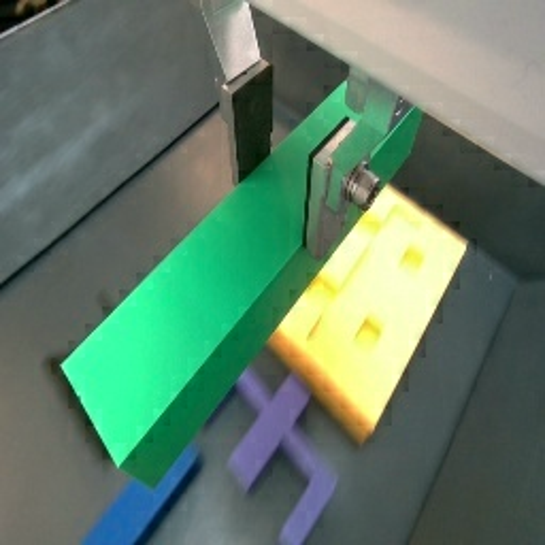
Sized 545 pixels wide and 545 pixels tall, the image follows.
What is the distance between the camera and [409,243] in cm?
43.2

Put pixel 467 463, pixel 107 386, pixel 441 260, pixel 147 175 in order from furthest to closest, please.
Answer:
1. pixel 147 175
2. pixel 441 260
3. pixel 467 463
4. pixel 107 386

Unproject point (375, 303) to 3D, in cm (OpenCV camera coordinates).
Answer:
(13.0, 2.8, 39.4)

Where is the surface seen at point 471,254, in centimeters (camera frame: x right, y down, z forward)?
(30.3, -2.0, 48.6)

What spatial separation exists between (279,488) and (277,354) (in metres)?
0.116

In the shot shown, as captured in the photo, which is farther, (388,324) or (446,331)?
(446,331)

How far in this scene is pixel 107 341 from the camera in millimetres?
121

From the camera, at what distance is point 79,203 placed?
51.0 centimetres

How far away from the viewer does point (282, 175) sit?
0.160 metres

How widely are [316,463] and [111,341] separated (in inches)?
10.92

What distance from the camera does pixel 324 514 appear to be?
0.349 metres

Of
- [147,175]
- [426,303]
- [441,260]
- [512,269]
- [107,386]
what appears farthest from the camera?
[147,175]

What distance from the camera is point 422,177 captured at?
19.41 inches

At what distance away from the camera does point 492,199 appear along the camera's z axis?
0.436m

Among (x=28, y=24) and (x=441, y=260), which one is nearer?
(x=441, y=260)

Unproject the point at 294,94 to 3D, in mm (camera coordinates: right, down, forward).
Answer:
(51, -239, 595)

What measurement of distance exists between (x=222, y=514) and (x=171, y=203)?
34.5 cm

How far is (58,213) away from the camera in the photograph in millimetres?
496

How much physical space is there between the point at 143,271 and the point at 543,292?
537 millimetres

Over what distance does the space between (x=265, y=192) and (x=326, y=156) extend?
0.148 feet

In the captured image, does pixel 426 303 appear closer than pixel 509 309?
Yes

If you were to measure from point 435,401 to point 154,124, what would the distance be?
528 millimetres

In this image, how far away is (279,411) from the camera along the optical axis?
364 millimetres
